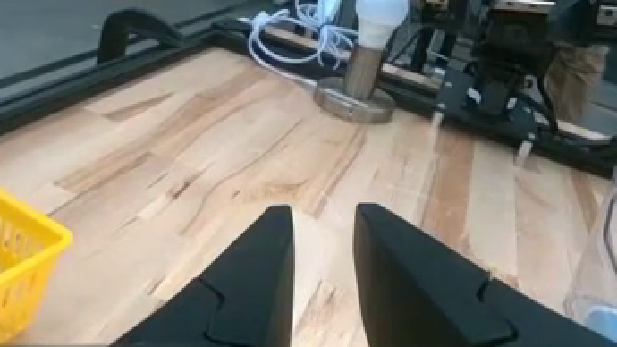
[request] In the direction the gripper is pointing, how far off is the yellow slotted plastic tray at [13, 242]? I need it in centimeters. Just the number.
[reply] 15.6
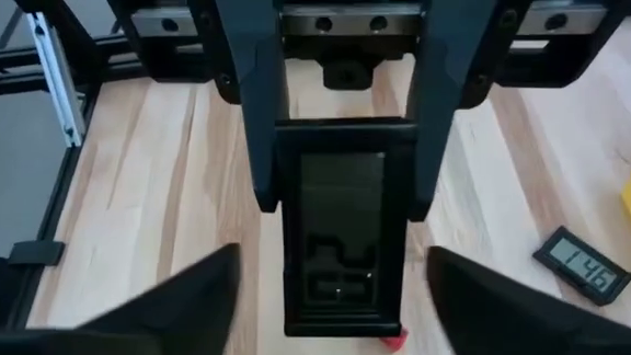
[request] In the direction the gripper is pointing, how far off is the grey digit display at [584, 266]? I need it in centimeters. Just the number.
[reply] 16.2
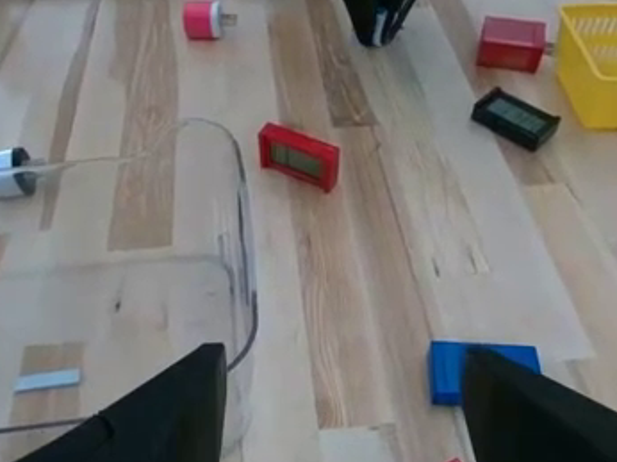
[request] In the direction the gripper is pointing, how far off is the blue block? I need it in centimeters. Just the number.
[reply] 20.8
